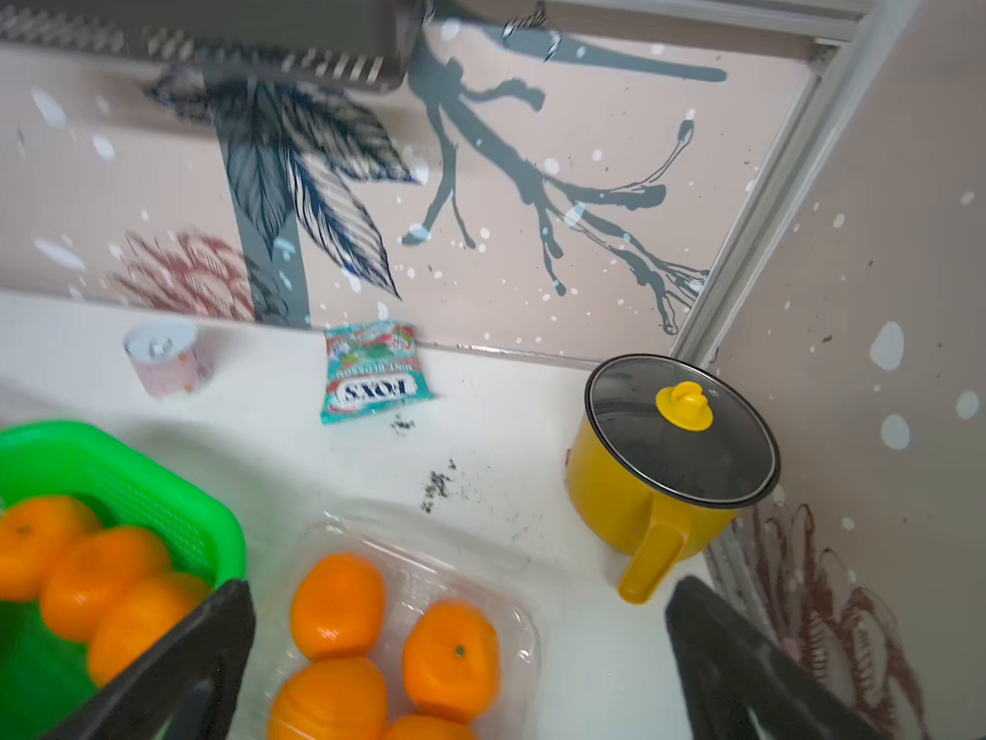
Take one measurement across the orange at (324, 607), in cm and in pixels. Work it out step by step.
True size ≈ 7.0 cm
Opposite edges: (291, 607), (385, 607)
Apparent size = 385 - 291 = 94 px
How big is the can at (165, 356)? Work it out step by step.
True size ≈ 8.5 cm
Opposite edges: (156, 321), (176, 393)
Apparent size = √((176 - 156)² + (393 - 321)²) = 75 px
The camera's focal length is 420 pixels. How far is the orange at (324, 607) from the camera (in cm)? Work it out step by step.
Depth = focal length × true size / apparent size = 420 × 7.0 / 94 = 31.3 cm
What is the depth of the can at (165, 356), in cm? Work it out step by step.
Depth = focal length × true size / apparent size = 420 × 8.5 / 75 = 47.6 cm
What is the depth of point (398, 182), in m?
0.54
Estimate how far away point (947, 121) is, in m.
0.30
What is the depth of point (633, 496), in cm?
35.9
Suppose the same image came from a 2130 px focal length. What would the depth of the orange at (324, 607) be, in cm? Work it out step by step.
Depth = focal length × true size / apparent size = 2130 × 7.0 / 94 = 158.6 cm
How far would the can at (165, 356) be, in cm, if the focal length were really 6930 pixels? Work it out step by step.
Depth = focal length × true size / apparent size = 6930 × 8.5 / 75 = 785.4 cm
